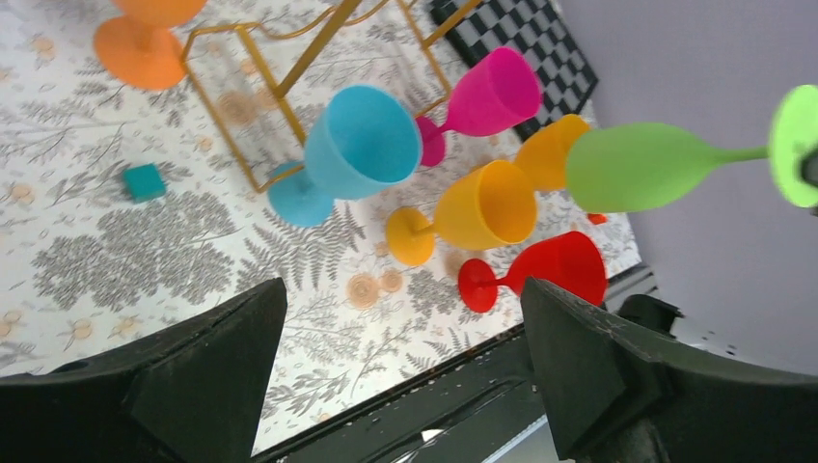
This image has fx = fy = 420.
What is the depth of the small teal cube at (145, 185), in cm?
34.8
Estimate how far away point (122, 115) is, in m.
0.37
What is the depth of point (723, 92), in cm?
70.9
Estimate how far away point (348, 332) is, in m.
0.45
